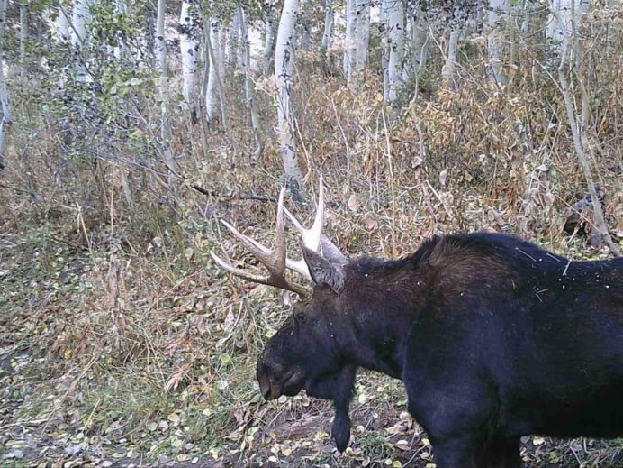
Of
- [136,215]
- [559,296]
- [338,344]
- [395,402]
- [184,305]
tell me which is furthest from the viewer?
[136,215]

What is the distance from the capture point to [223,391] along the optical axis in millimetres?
6182

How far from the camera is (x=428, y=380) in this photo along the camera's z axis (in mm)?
3889

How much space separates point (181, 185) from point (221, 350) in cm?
224

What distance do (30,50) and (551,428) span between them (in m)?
9.62

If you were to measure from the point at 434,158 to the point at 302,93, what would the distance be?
10.1ft

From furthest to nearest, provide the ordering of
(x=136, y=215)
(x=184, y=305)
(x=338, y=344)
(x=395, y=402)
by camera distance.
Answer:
(x=136, y=215)
(x=184, y=305)
(x=395, y=402)
(x=338, y=344)

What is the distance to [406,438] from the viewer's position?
17.3 ft

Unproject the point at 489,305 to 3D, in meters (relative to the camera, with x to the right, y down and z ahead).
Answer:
(0.93, 0.37, 3.86)

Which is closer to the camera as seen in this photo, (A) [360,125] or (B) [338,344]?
(B) [338,344]

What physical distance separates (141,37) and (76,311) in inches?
172

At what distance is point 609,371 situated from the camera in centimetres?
345

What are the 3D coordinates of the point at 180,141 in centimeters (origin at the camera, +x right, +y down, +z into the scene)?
(-169, -120, 973)

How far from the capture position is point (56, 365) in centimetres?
739

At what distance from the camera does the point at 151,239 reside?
28.1 feet

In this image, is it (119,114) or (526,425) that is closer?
(526,425)

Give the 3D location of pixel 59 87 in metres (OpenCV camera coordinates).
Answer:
(-3.22, -1.88, 9.70)

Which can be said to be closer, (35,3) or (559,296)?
(559,296)

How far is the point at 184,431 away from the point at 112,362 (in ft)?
4.53

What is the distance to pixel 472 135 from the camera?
7362mm

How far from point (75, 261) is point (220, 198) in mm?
2516

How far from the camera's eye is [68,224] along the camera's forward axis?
9.57m

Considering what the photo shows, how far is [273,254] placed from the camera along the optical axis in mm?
4606
